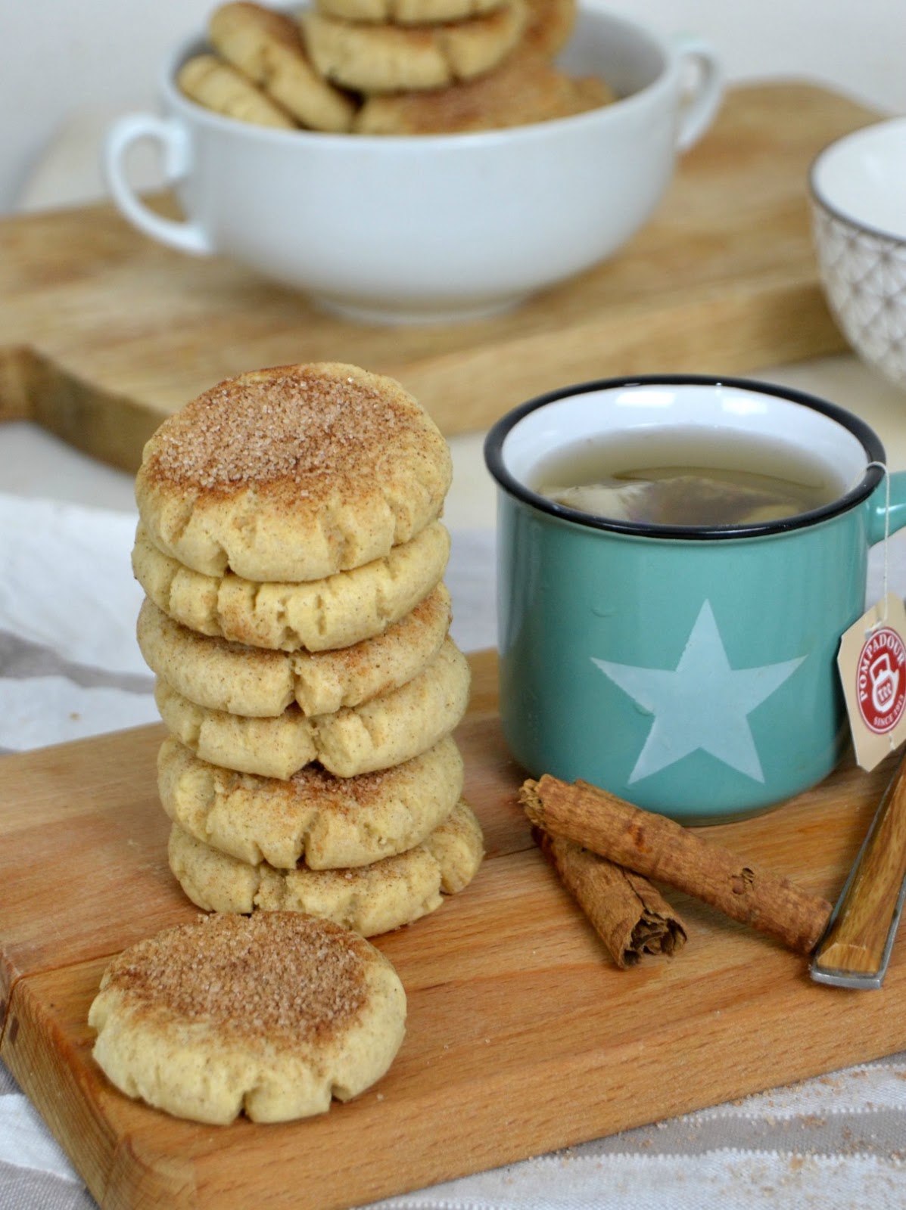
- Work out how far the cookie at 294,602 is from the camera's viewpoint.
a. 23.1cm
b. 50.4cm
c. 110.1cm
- b
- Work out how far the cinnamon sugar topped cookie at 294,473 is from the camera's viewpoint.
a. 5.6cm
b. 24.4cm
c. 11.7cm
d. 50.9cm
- d
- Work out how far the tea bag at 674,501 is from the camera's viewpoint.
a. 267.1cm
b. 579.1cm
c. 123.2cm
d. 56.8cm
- d
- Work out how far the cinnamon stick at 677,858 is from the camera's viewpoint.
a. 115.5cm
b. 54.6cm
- b
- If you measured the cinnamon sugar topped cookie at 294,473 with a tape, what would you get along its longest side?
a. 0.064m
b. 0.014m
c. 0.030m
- a
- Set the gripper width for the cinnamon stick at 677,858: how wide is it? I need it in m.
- 0.012m
